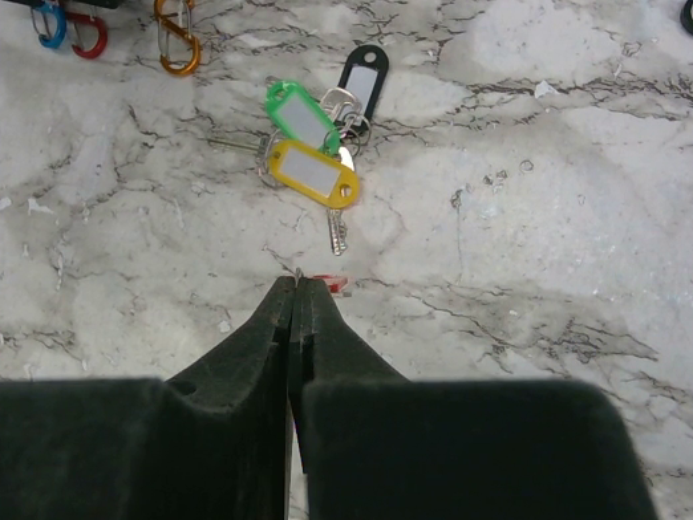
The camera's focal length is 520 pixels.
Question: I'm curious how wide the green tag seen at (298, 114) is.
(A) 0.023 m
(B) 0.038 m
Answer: (A) 0.023 m

